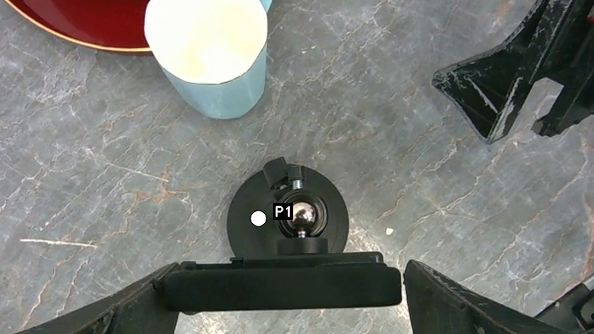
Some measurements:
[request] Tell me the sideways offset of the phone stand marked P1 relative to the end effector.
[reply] left: 0.034 meters
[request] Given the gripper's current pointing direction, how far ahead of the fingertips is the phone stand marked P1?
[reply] 0.144 meters
